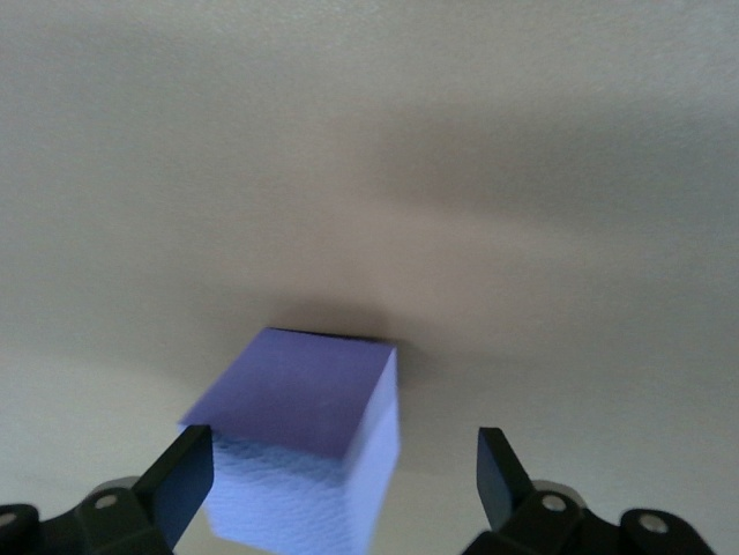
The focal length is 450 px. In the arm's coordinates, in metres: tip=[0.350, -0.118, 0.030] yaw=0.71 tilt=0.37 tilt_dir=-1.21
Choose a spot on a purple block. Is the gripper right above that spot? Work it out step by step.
Purple block: at (301, 413)
Going straight down, the gripper lands at: (345, 451)
Offset right in the image ~ -0.012 m
Offset up in the image ~ 0.024 m
Image right, in the arm's axes = (cos(yaw), sin(yaw)) = (cos(0.71), sin(0.71)) = (0.758, 0.652)
Image up, in the arm's axes = (-sin(yaw), cos(yaw)) = (-0.652, 0.758)
Move = offset right * image right + offset up * image up = -0.012 * (0.758, 0.652) + 0.024 * (-0.652, 0.758) = (-0.025, 0.010) m
Goal = tip + move = (0.350, -0.118) + (-0.025, 0.010) = (0.325, -0.108) m
Distance to move = sqrt((-0.025)**2 + 0.010**2) = 0.027 m
Lined up (within 0.02 m)? 0.027 >= 0.02, so no
